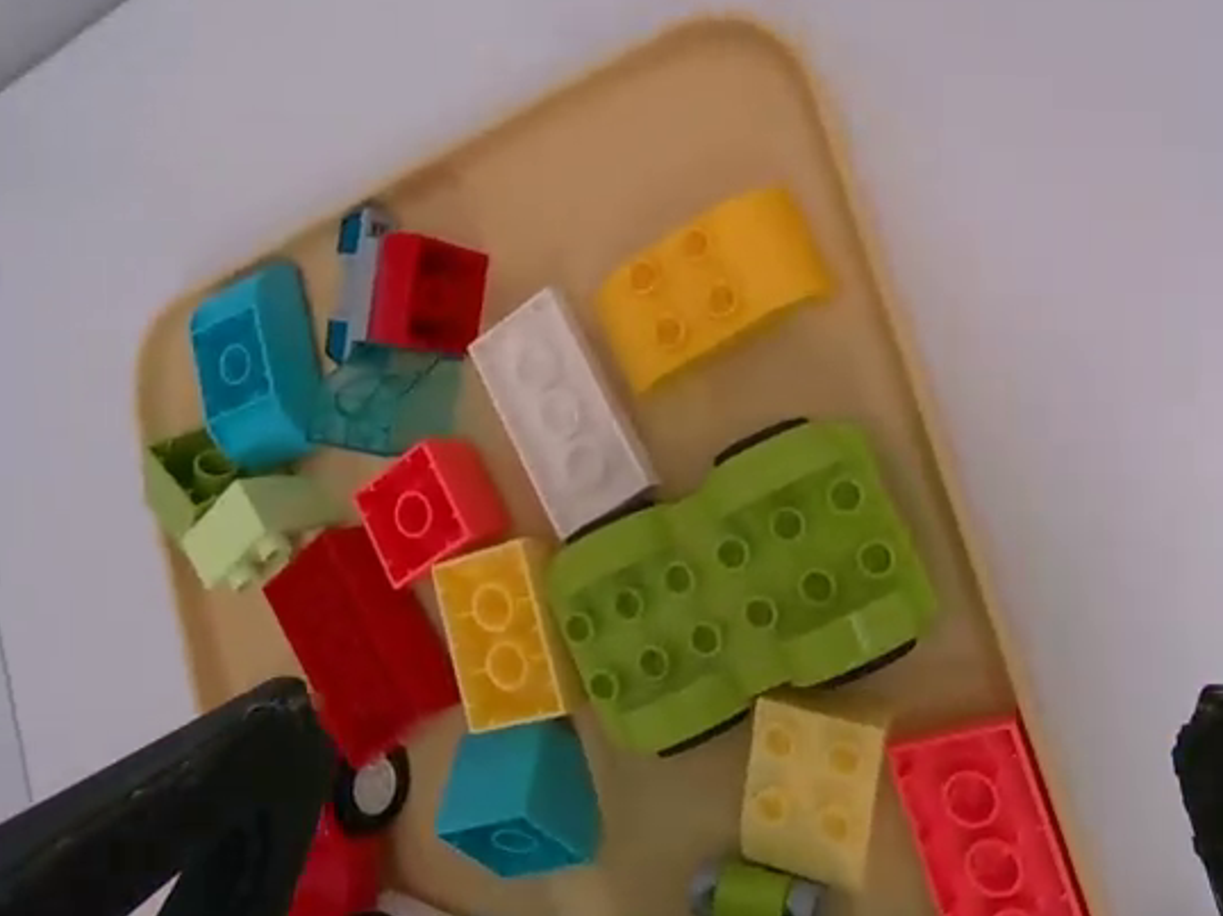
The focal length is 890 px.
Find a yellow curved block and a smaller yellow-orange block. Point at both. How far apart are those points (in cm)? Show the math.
Yellow curved block: pixel (708, 287), depth: about 22.4 cm
Smaller yellow-orange block: pixel (503, 637), depth: about 24.2 cm
Difference in the image plane: about 10.9 cm
Depth difference = 24.2 - 22.4 = 1.8 cm
Total distance = sqrt(difference in the image plane^2 + depth difference^2) = sqrt(10.9^2 + 1.8^2) = 11.0 cm
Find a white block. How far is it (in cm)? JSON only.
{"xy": [562, 410], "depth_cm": 24.7}
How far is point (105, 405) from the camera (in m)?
0.341
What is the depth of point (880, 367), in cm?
22.8
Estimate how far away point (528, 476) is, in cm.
26.4
